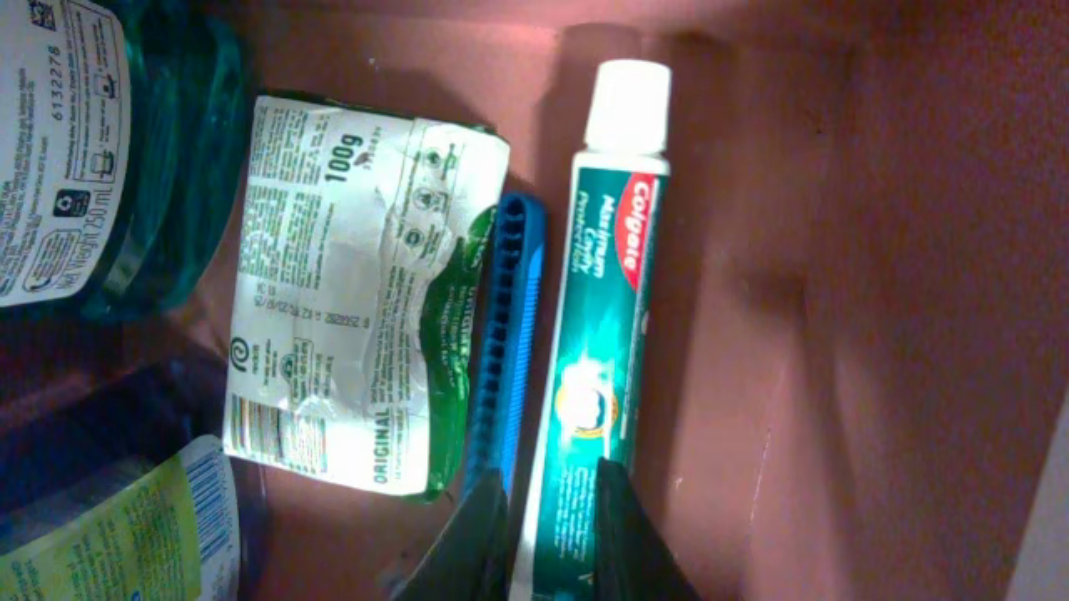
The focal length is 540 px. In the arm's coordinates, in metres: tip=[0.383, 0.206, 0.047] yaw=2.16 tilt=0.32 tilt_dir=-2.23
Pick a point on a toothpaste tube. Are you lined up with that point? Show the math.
Toothpaste tube: pixel (588, 334)
Spot straight below the gripper: (543, 434)
Gap right in the image ≈ 0.010 m
Gap up in the image ≈ 0.024 m
Image right, in the arm's axes = (cos(yaw), sin(yaw)) = (cos(2.16), sin(2.16)) = (-0.556, 0.831)
Image up, in the arm's axes = (-sin(yaw), cos(yaw)) = (-0.831, -0.556)
Move = gap right × image right + gap up × image up = 0.010 × (-0.556, 0.831) + 0.024 × (-0.831, -0.556) = (-0.026, -0.005) m
New position = tip + move = (0.383, 0.206) + (-0.026, -0.005) = (0.357, 0.201) m
Length of the move = √((-0.026)² + (-0.005)²) = 0.026 m
Lined up (within 0.02 m)? 0.026 ≥ 0.02, so no
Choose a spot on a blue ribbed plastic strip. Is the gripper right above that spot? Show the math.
Blue ribbed plastic strip: pixel (513, 318)
Spot straight below the gripper: (543, 434)
Gap right in the image ≈ -0.009 m
Gap up in the image ≈ 0.024 m
Image right, in the arm's axes = (cos(yaw), sin(yaw)) = (cos(2.16), sin(2.16)) = (-0.556, 0.831)
Image up, in the arm's axes = (-sin(yaw), cos(yaw)) = (-0.831, -0.556)
Move = gap right × image right + gap up × image up = -0.009 × (-0.556, 0.831) + 0.024 × (-0.831, -0.556) = (-0.015, -0.021) m
New position = tip + move = (0.383, 0.206) + (-0.015, -0.021) = (0.368, 0.185) m
Length of the move = √((-0.015)² + (-0.021)²) = 0.026 m
Lined up (within 0.02 m)? 0.026 ≥ 0.02, so no
